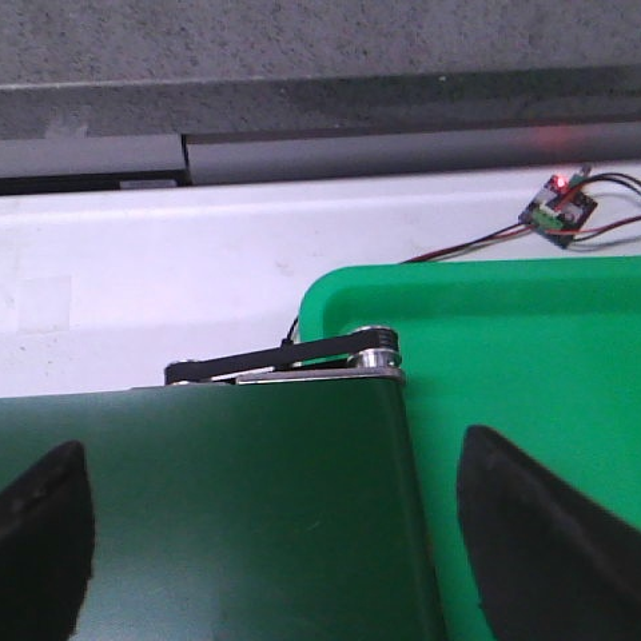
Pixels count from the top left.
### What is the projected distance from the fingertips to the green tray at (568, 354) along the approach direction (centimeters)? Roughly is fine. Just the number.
25

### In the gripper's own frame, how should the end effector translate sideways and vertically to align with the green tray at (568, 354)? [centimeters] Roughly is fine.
right 17, then down 9

